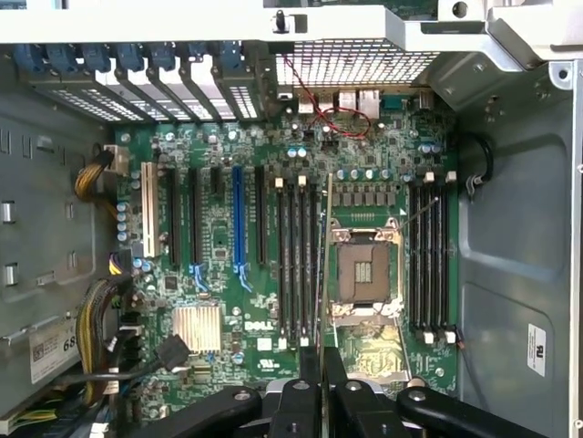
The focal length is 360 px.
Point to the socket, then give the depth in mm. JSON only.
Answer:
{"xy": [364, 268], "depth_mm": 341}

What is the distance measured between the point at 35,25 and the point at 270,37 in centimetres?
12.1

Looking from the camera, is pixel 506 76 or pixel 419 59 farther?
pixel 419 59

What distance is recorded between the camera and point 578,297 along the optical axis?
7.52 inches

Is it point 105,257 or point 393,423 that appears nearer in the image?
point 393,423

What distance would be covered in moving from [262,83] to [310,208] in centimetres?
12.1

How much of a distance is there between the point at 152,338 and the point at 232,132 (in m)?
0.212

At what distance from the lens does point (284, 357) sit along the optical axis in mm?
345

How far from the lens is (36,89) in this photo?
0.774ft

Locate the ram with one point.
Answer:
(325, 275)

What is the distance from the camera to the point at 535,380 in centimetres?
23.6

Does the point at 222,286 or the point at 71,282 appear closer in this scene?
the point at 71,282

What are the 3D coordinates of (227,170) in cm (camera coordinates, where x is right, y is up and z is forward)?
(-6.0, 5.0, 33.8)

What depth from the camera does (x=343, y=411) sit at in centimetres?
9.9

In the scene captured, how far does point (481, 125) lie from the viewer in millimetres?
296

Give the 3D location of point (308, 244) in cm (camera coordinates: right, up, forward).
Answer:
(1.7, -2.0, 34.0)

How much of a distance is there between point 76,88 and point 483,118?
305 millimetres

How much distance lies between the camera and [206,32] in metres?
0.183

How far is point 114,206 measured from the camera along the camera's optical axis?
33.3cm
